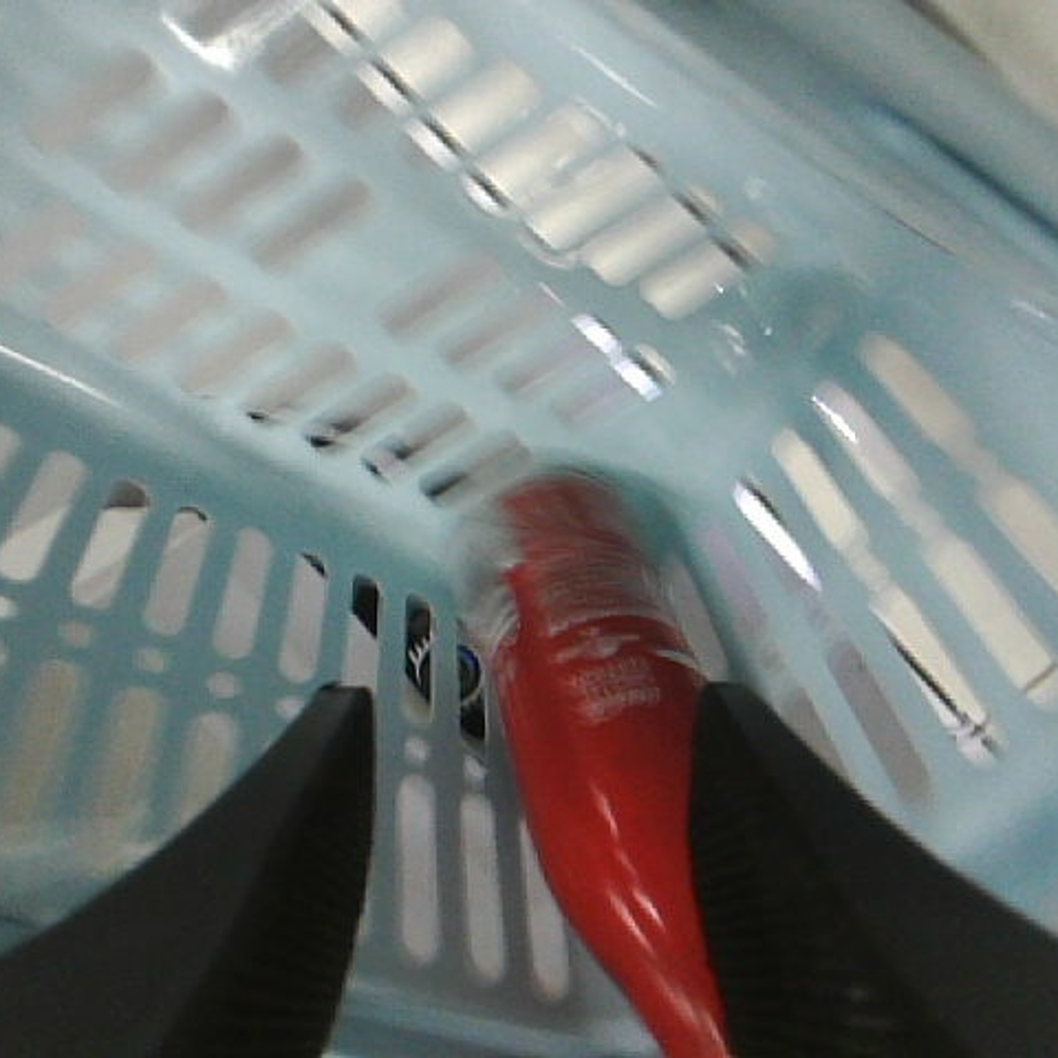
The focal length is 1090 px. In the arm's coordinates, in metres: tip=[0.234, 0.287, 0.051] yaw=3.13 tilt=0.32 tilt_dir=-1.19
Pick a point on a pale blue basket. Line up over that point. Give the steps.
Pale blue basket: at (217, 287)
Spot straight below the gripper: (604, 562)
Error right in the picture ≈ -0.107 m
Error up in the picture ≈ 0.072 m
Picture right, in the arm's axes = (cos(yaw), sin(yaw)) = (cos(3.13), sin(3.13)) = (-1.000, 0.012)
Picture up, in the arm's axes = (-sin(yaw), cos(yaw)) = (-0.012, -1.000)
Move = error right × picture right + error up × picture up = -0.107 × (-1.000, 0.012) + 0.072 × (-0.012, -1.000) = (0.106, -0.073) m
Goal = tip + move = (0.234, 0.287) + (0.106, -0.073) = (0.340, 0.214) m
Distance to move = √(0.106² + (-0.073)²) = 0.129 m
Lined up before the move (within 0.02 m)? 0.129 ≥ 0.02, so no
